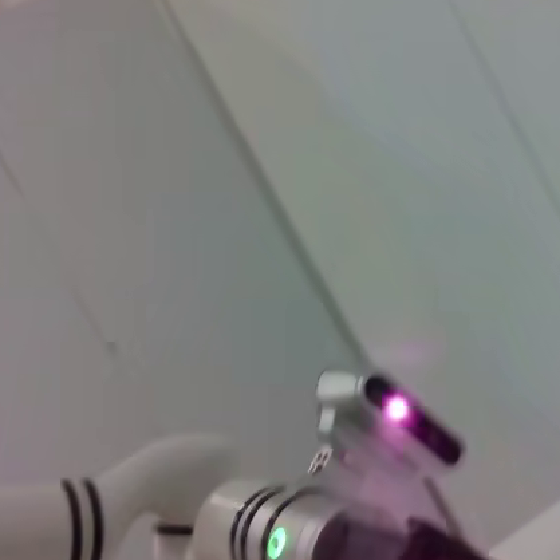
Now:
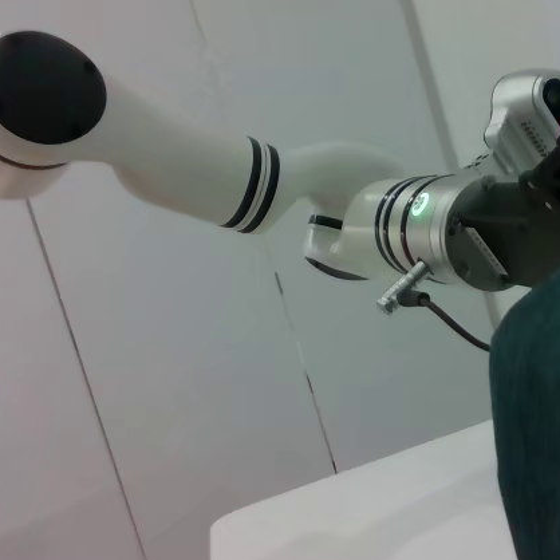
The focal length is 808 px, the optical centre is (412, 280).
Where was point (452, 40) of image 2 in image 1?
[297, 191]
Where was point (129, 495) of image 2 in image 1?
out of view
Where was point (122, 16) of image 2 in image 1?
out of view
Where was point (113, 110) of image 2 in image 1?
out of view
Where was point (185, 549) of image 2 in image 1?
out of view
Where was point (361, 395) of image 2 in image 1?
hidden
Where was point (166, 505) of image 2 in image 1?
out of view
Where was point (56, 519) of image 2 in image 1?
out of view
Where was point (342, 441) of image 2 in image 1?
out of view
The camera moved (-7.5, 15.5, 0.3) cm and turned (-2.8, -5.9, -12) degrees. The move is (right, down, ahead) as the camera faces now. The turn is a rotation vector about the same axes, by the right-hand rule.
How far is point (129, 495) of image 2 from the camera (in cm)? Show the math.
Match in image 1: out of view, so can't triangulate
Estimated depth ≈ 136.2 cm
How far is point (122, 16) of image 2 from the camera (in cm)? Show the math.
Match in image 1: out of view, so can't triangulate
Estimated depth ≈ 135.2 cm
